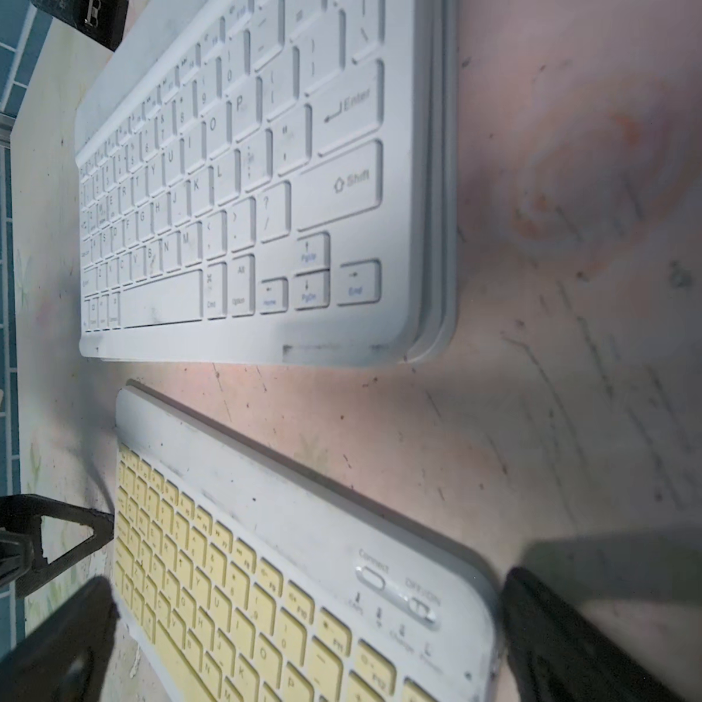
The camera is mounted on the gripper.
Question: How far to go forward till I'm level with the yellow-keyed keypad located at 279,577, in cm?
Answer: 3.9 centimeters

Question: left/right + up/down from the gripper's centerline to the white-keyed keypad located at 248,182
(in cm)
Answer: 1.7 centimeters left, 8.0 centimeters up

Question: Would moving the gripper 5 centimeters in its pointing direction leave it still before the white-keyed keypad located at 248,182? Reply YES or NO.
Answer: YES

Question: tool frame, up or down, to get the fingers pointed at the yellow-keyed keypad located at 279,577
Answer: down

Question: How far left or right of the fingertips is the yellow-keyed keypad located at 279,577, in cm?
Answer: 0.8 centimeters left

